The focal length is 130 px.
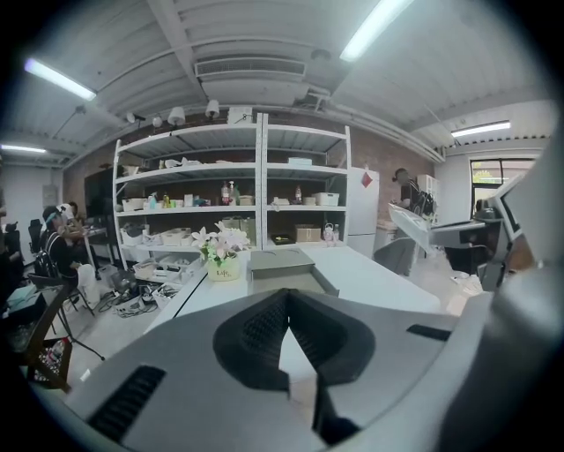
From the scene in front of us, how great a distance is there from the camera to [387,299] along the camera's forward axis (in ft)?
1.045

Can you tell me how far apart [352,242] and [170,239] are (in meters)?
2.173

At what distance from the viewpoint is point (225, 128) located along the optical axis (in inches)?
43.59

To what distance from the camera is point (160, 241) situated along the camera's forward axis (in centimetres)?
119.3

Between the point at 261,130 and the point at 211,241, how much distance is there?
4.185ft

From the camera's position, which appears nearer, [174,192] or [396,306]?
[396,306]

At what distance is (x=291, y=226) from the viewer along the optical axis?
2036mm

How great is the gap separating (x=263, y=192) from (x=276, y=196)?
2.243ft

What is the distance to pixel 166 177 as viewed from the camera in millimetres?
1259

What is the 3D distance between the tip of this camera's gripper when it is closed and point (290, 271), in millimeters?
376

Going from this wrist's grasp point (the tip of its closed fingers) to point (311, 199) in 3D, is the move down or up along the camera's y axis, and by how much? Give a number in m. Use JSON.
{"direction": "up", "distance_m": 0.344}

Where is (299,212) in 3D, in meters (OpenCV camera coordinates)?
(0.234, -0.207, 2.009)

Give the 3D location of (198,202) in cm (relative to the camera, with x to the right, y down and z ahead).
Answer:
(-93.3, -25.6, 130.6)

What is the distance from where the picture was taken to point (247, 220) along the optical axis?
1.319 meters

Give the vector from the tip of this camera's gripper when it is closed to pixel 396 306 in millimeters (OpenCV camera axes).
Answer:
(318, 182, 172)

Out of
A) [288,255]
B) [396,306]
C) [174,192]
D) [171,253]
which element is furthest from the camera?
[174,192]

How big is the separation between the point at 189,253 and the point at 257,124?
5.661ft

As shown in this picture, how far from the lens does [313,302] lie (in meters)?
0.083

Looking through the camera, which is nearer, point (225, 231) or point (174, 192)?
point (225, 231)

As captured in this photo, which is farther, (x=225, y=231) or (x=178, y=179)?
(x=178, y=179)

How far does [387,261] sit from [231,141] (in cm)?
217.2

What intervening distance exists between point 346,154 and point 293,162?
65.7cm

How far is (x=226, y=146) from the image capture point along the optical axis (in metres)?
1.610

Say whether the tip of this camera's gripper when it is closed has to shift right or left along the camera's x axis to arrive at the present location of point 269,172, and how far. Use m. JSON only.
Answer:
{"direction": "left", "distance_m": 0.183}

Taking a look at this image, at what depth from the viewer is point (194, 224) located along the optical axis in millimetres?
1781

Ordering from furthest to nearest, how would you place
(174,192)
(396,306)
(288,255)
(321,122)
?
(321,122)
(174,192)
(288,255)
(396,306)

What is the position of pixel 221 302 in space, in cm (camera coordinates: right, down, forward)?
(-17.5, 21.5, 32.4)
